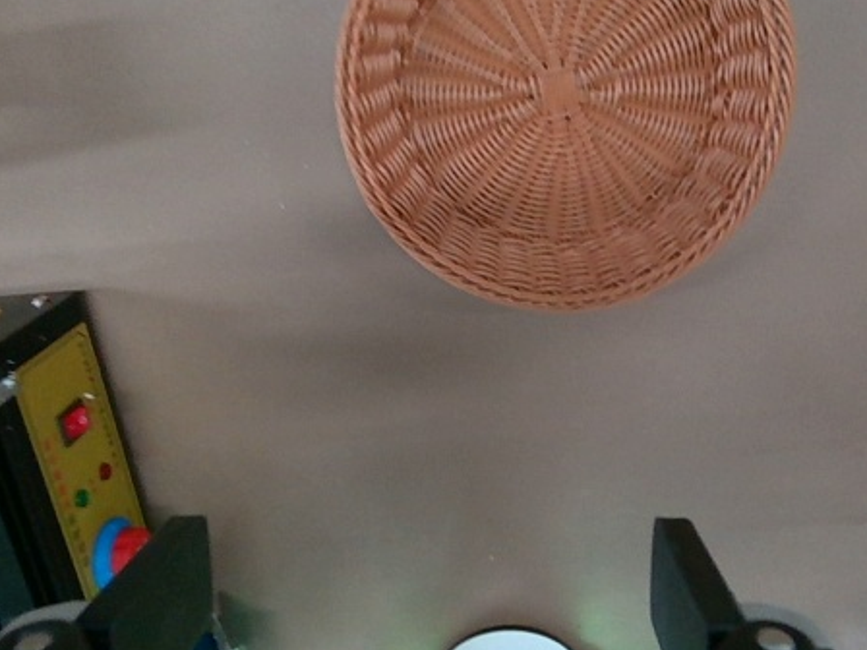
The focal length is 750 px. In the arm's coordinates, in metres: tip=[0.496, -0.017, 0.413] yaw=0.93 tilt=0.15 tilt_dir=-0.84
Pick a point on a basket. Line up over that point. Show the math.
Basket: at (568, 47)
Spot straight below the gripper: (488, 191)
Offset right in the picture ~ 0.054 m
Offset up in the picture ~ 0.099 m
Picture right, in the arm's axes = (cos(yaw), sin(yaw)) = (cos(0.93), sin(0.93)) = (0.598, 0.802)
Picture up, in the arm's axes = (-sin(yaw), cos(yaw)) = (-0.802, 0.598)
Move = offset right * picture right + offset up * picture up = 0.054 * (0.598, 0.802) + 0.099 * (-0.802, 0.598) = (-0.047, 0.103) m
Target = tip + move = (0.496, -0.017) + (-0.047, 0.103) = (0.449, 0.086) m
Distance to move = sqrt((-0.047)**2 + 0.103**2) = 0.113 m
Lined up before the move (within 0.02 m)? 0.113 >= 0.02, so no
